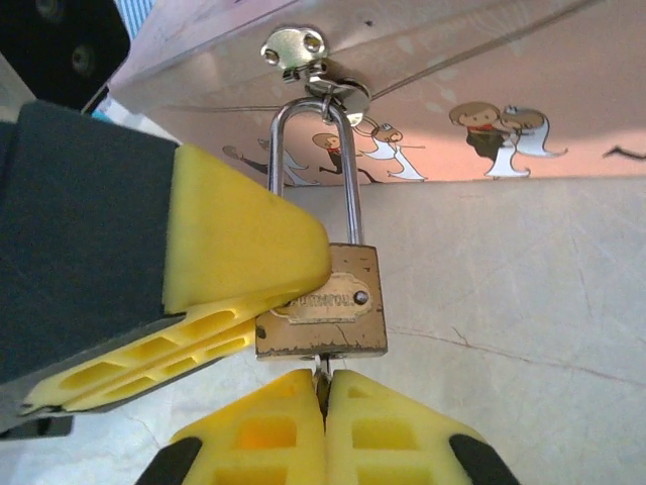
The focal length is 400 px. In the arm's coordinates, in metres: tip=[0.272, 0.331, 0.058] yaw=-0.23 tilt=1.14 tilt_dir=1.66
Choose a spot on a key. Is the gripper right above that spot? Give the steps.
Key: pixel (322, 372)
Spot straight below the gripper: (324, 393)
Offset right in the picture ≈ 0.003 m
Offset up in the picture ≈ 0.003 m
Picture right, in the arm's axes = (cos(yaw), sin(yaw)) = (cos(-0.23), sin(-0.23)) = (0.974, -0.228)
Picture up, in the arm's axes = (-sin(yaw), cos(yaw)) = (0.228, 0.974)
Move = offset right × picture right + offset up × picture up = 0.003 × (0.974, -0.228) + 0.003 × (0.228, 0.974) = (0.004, 0.002) m
Goal = tip + move = (0.272, 0.331) + (0.004, 0.002) = (0.276, 0.333) m
Length of the move = √(0.004² + 0.002²) = 0.004 m
Lined up (within 0.02 m)? 0.004 < 0.02, so yes
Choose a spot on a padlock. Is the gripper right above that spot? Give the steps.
Padlock: pixel (322, 303)
Spot straight below the gripper: (324, 393)
Offset right in the picture ≈ 0.009 m
Offset up in the picture ≈ 0.015 m
Picture right, in the arm's axes = (cos(yaw), sin(yaw)) = (cos(-0.23), sin(-0.23)) = (0.974, -0.228)
Picture up, in the arm's axes = (-sin(yaw), cos(yaw)) = (0.228, 0.974)
Move = offset right × picture right + offset up × picture up = 0.009 × (0.974, -0.228) + 0.015 × (0.228, 0.974) = (0.012, 0.013) m
Goal = tip + move = (0.272, 0.331) + (0.012, 0.013) = (0.284, 0.344) m
Length of the move = √(0.012² + 0.013²) = 0.018 m
Lined up (within 0.02 m)? 0.018 < 0.02, so yes
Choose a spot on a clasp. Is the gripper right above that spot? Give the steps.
Clasp: pixel (303, 49)
Spot straight below the gripper: (324, 393)
Offset right in the picture ≈ 0.015 m (measured parallel to the ground, though from here the point appears left of the landing spot)
Offset up in the picture ≈ 0.085 m
Picture right, in the arm's axes = (cos(yaw), sin(yaw)) = (cos(-0.23), sin(-0.23)) = (0.974, -0.228)
Picture up, in the arm's axes = (-sin(yaw), cos(yaw)) = (0.228, 0.974)
Move = offset right × picture right + offset up × picture up = 0.015 × (0.974, -0.228) + 0.085 × (0.228, 0.974) = (0.034, 0.079) m
Goal = tip + move = (0.272, 0.331) + (0.034, 0.079) = (0.306, 0.410) m
Length of the move = √(0.034² + 0.079²) = 0.086 m
Lined up (within 0.02 m)? 0.086 ≥ 0.02, so no
